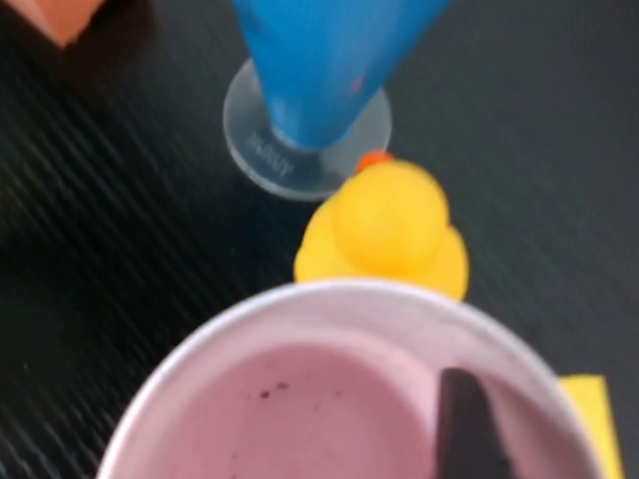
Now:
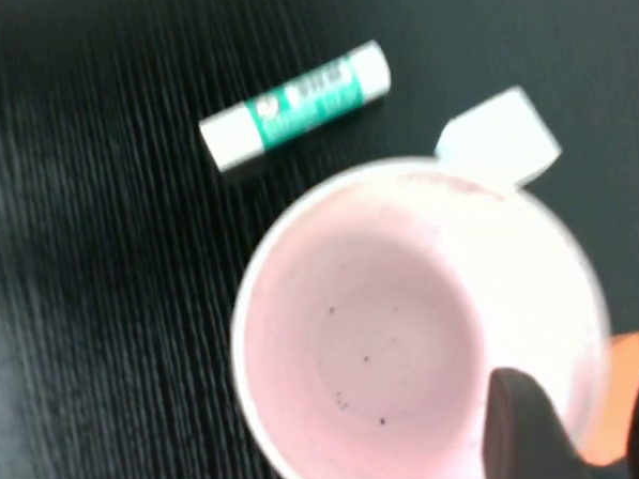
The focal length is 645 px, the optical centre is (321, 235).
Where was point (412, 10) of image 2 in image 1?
out of view
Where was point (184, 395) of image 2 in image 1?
out of view
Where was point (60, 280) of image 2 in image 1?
out of view
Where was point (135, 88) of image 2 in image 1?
out of view
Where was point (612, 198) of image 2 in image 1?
out of view
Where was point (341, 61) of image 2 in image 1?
out of view
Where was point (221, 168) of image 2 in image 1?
out of view
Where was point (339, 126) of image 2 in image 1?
out of view
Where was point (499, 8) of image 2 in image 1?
out of view
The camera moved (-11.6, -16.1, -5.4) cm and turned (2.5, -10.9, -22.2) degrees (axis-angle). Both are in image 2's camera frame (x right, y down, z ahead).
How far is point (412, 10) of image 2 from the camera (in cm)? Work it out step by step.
Same point in image 1: out of view, so can't triangulate
Depth by eye ~ 35.1 cm
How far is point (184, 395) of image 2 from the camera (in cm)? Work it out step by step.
Same point in image 1: out of view, so can't triangulate
Depth by eye ~ 30.5 cm
